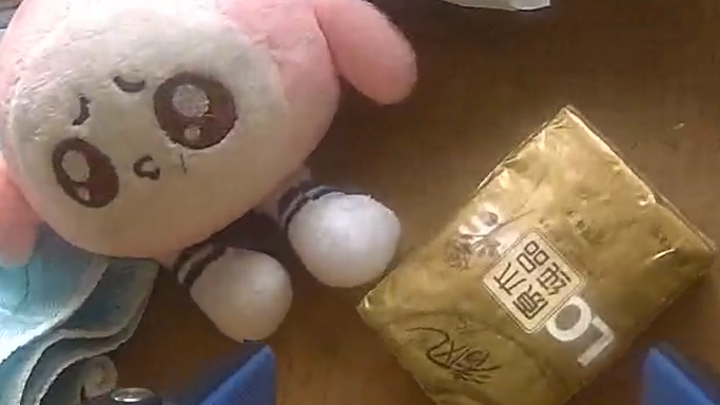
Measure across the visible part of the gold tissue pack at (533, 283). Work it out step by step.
Actual size ~ 5.2 cm
Edge pixels: (462, 209), (610, 362)
Size in the image = sqrt((610 - 462)**2 + (362 - 209)**2) = 213 px
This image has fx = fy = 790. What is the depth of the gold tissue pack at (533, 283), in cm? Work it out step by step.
Depth = focal length * actual size / size in the image = 790 * 5.2 / 213 = 19.3 cm
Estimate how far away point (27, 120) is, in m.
0.188
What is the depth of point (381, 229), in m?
0.216
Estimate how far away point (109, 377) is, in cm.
24.7
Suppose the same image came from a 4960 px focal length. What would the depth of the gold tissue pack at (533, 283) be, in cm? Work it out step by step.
Depth = focal length * actual size / size in the image = 4960 * 5.2 / 213 = 121.1 cm
